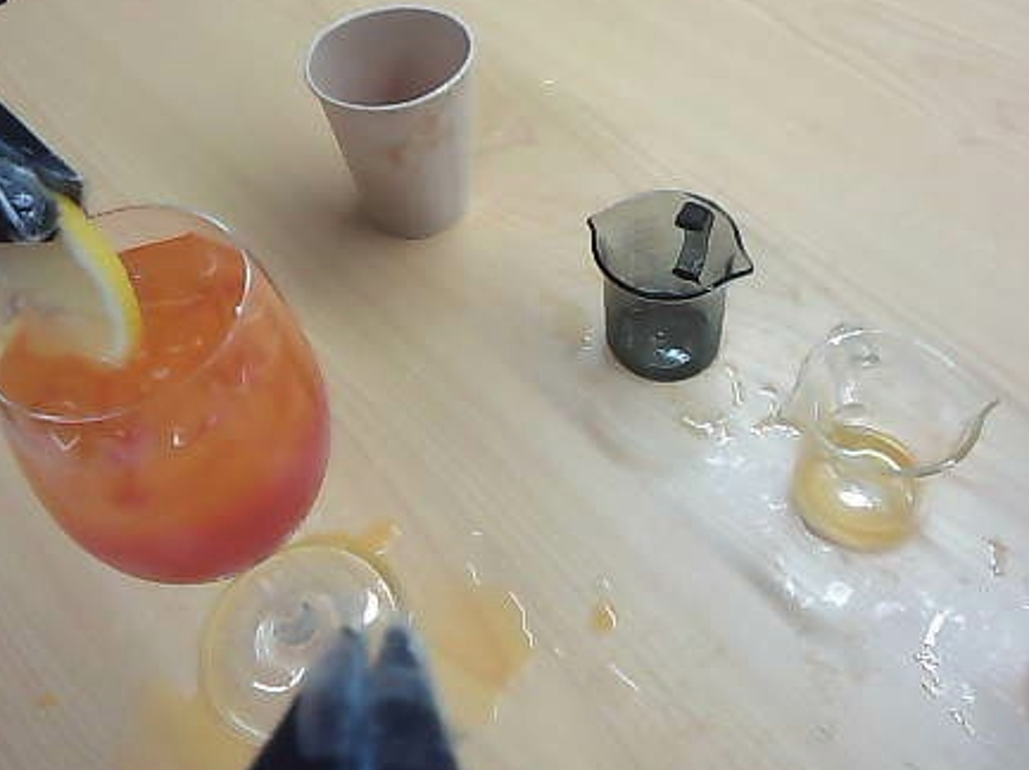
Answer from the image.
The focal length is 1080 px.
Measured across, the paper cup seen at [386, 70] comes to 6.4 cm.
